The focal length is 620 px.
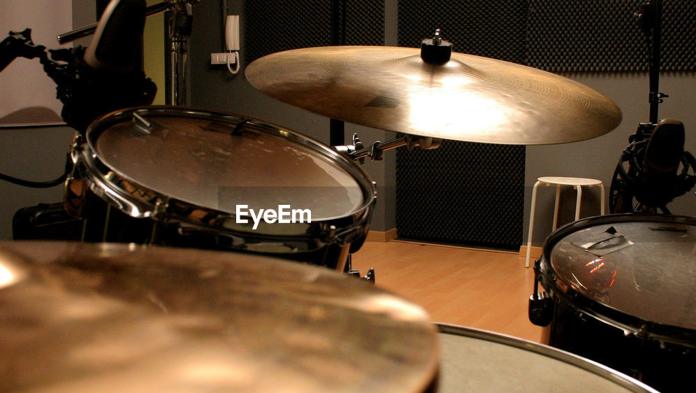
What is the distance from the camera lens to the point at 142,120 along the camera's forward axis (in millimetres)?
1072

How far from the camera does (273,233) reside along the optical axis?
0.84 meters

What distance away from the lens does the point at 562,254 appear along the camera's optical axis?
44.8 inches

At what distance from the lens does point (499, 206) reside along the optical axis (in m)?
4.55

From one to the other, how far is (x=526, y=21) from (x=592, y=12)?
0.43 metres

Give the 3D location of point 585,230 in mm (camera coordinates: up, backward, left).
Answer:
(-70, -1278, -492)

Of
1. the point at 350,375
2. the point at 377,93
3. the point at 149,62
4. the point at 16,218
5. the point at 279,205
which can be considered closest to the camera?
the point at 350,375

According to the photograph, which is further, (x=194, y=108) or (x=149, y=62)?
(x=149, y=62)

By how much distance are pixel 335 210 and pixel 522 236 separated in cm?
370

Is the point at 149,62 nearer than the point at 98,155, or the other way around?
the point at 98,155

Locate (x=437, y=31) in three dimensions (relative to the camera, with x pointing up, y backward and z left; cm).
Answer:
(33, -126, -18)

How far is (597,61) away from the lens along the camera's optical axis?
4.10 meters

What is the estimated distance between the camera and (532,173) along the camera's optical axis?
4.32m

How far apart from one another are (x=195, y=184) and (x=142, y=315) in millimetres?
677

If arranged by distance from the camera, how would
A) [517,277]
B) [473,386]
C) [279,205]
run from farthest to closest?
[517,277] > [279,205] > [473,386]

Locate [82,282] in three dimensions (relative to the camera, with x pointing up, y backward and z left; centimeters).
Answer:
(-4, -32, 14)

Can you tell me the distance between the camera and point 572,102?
1143mm

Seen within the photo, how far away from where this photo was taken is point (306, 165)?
44.7 inches

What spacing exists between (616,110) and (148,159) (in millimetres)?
874

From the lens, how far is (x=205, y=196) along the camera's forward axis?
3.00 ft

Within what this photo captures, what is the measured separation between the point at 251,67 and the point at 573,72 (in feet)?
11.2

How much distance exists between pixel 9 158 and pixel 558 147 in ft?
11.2

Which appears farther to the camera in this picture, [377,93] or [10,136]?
[10,136]
